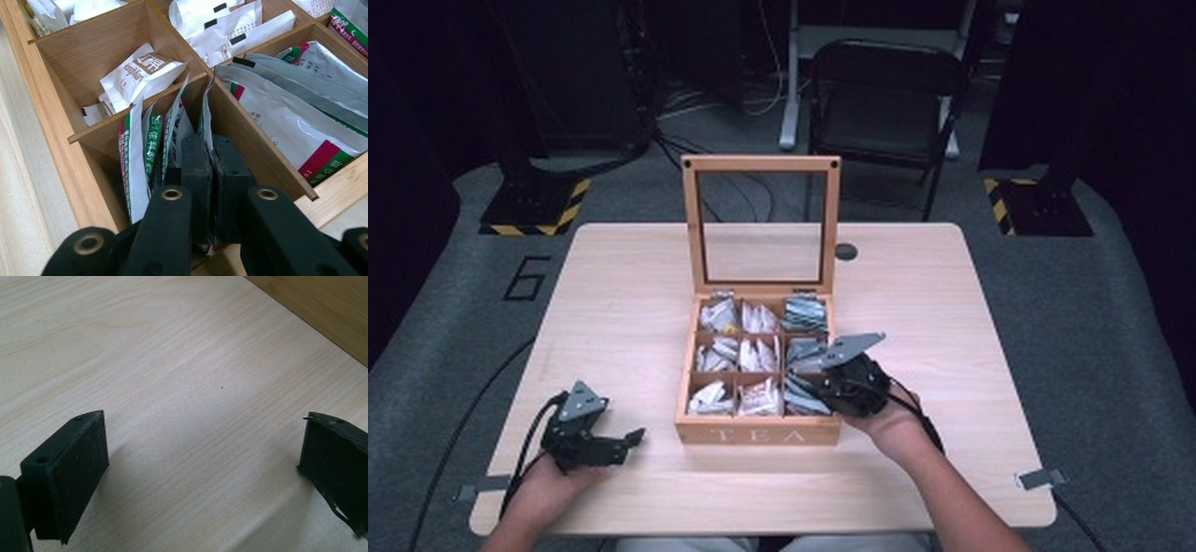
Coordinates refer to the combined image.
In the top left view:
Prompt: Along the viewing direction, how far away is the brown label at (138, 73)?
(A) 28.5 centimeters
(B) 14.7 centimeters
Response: B

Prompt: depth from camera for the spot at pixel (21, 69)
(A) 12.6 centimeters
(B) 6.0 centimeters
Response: A

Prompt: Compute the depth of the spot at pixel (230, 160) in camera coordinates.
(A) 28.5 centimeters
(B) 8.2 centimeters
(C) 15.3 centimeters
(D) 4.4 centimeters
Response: B

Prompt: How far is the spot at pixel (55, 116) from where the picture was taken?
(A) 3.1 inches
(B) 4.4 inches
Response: B

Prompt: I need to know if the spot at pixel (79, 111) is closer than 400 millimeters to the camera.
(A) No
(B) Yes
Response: B

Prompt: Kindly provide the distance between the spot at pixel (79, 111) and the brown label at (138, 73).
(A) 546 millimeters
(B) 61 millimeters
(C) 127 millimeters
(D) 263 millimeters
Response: B

